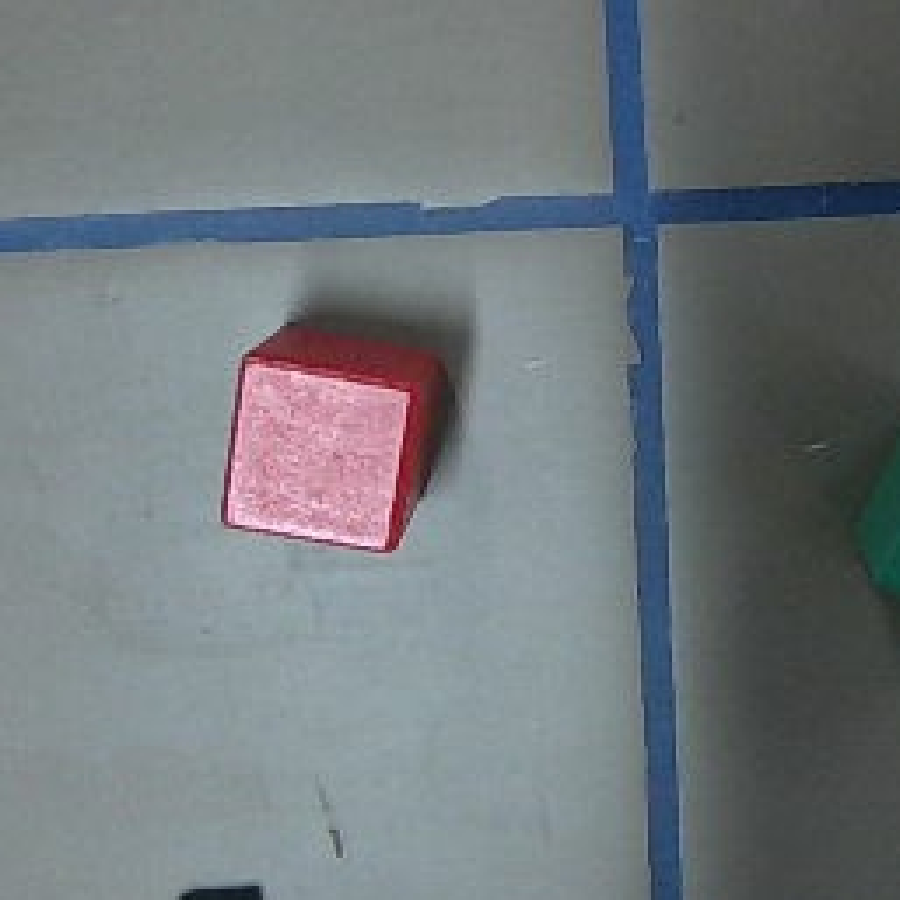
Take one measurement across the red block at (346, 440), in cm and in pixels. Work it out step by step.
Real size ≈ 5.2 cm
Endpoints: (234, 421), (428, 455)
Size in the image = √((428 − 234)² + (455 − 421)²) = 197 px
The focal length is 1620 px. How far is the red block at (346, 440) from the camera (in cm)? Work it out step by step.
Distance from the camera = focal length × real size / size in the image = 1620 × 5.2 / 197 = 42.8 cm
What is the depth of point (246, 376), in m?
0.43
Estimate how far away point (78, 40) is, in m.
0.47
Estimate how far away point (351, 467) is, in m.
0.43
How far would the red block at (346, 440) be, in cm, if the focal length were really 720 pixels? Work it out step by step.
Distance from the camera = focal length × real size / size in the image = 720 × 5.2 / 197 = 19.0 cm
